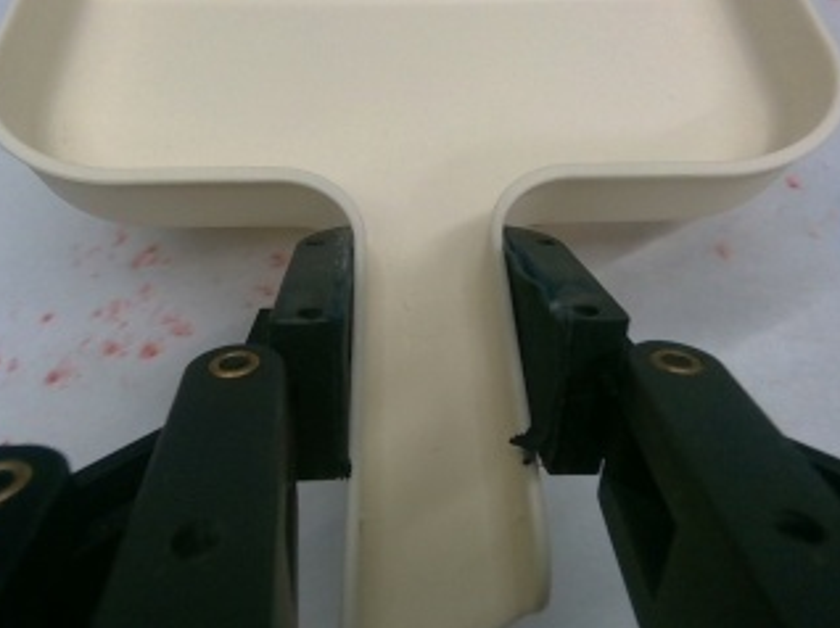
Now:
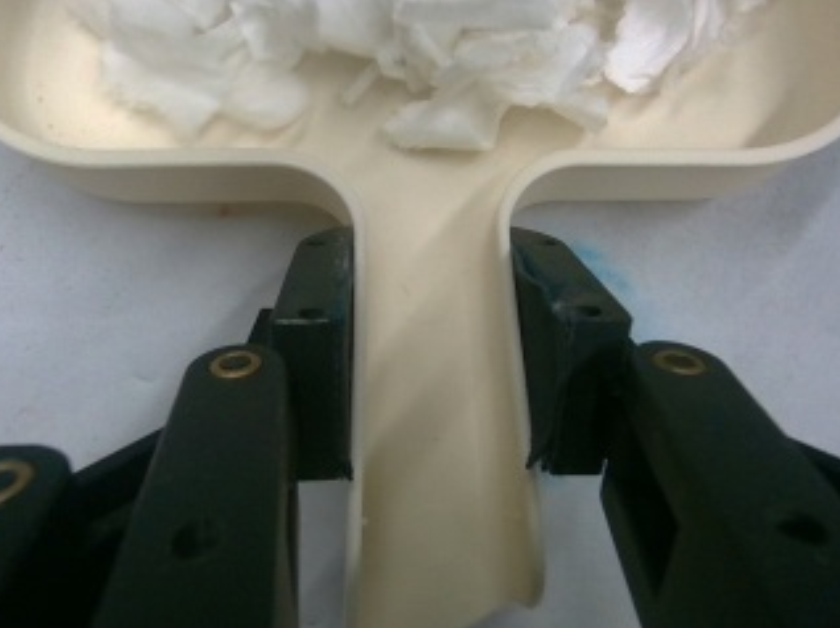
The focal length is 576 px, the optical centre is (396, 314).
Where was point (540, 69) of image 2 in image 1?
out of view
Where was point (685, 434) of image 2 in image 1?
on the gripper
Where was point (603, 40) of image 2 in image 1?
out of view
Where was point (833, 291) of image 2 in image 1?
out of view
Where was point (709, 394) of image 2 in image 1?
on the gripper
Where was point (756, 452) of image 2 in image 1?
on the gripper
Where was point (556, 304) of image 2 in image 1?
on the gripper
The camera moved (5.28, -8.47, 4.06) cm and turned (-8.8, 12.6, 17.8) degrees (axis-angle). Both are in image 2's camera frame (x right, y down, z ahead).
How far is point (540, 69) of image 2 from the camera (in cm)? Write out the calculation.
Match in image 1: out of view, so can't triangulate
Depth ≈ 10.3 cm
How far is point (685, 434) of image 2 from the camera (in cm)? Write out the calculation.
Match in image 1: it moves with the camera, so can't triangulate
Depth ≈ 5.9 cm
